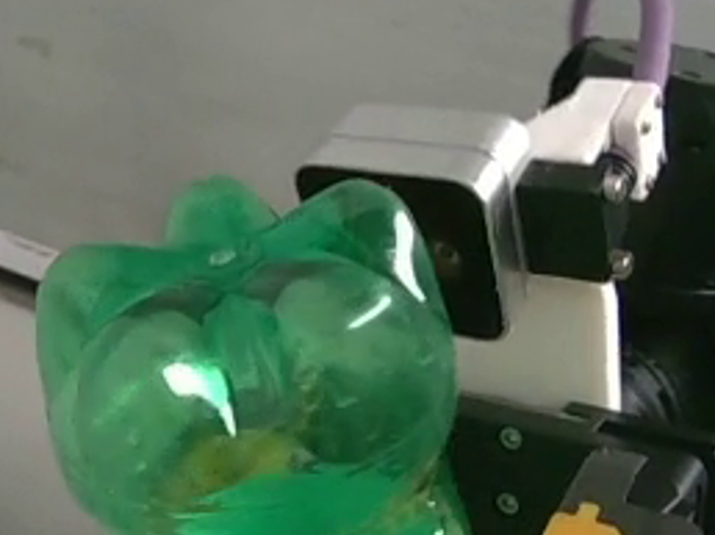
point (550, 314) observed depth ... 23.0 cm
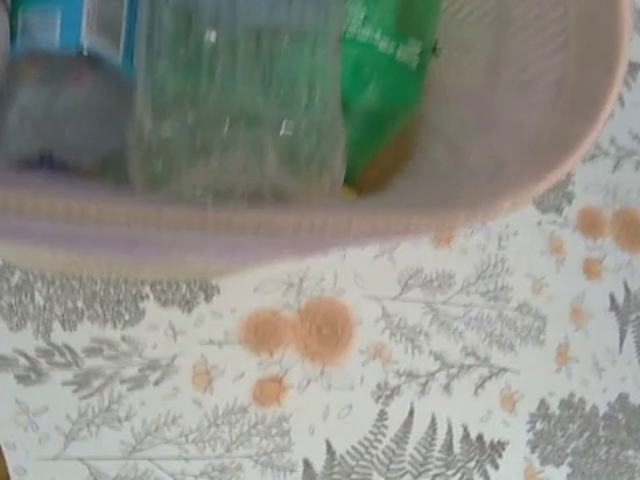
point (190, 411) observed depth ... 41.3 cm
